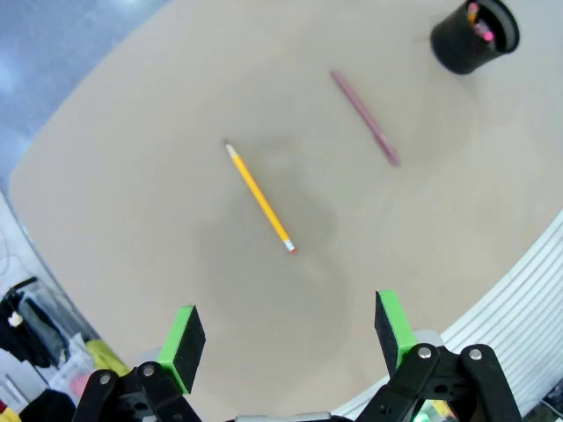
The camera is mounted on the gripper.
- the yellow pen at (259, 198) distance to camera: 37.4cm
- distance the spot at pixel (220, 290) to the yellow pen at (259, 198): 12.9cm
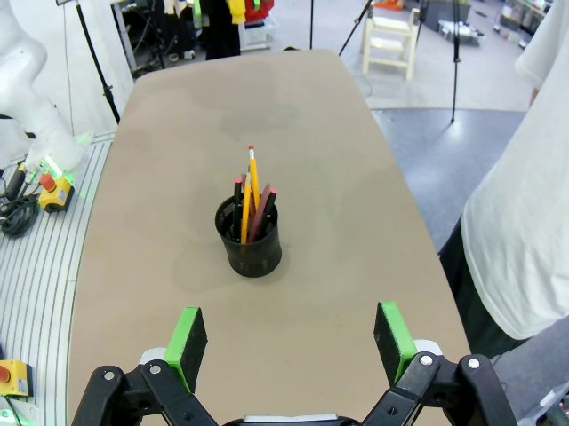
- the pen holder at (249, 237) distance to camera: 43.3cm
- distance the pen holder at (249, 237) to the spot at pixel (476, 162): 200.6cm
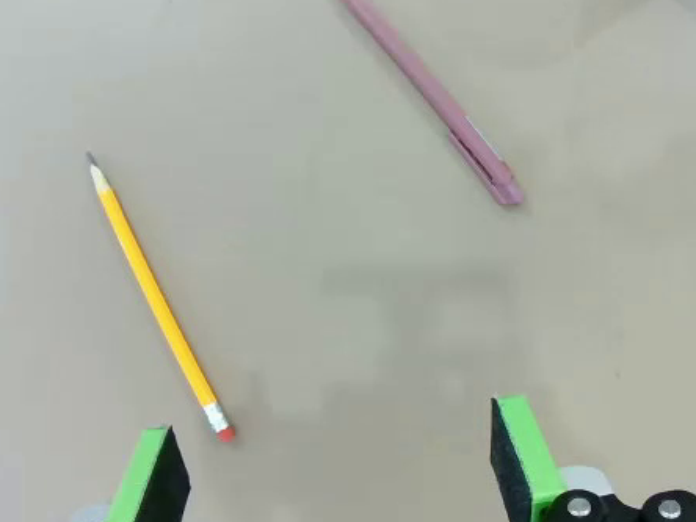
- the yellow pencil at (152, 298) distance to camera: 25.6cm
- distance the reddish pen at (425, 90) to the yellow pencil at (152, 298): 16.0cm
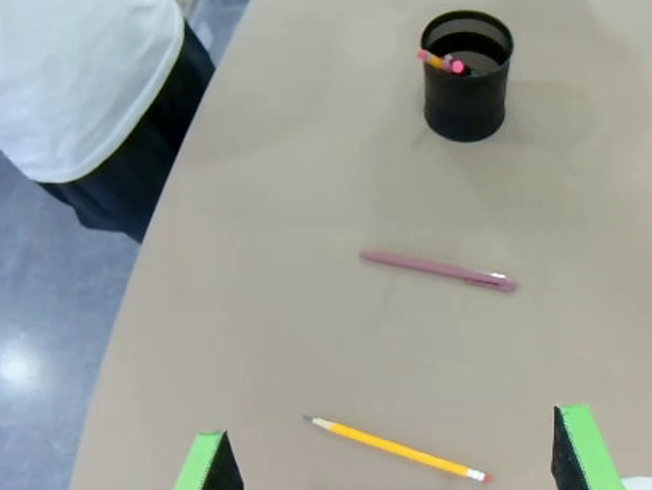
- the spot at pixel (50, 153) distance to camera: 68.2cm
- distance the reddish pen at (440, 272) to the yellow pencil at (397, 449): 15.8cm
